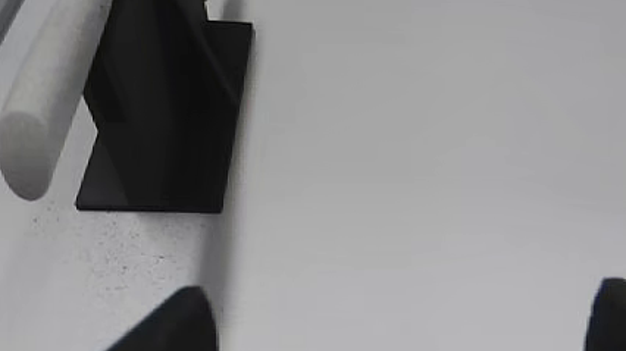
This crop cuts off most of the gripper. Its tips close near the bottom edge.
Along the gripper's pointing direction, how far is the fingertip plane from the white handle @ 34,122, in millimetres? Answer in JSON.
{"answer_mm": 139}

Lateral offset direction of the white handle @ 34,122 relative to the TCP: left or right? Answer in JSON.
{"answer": "left"}

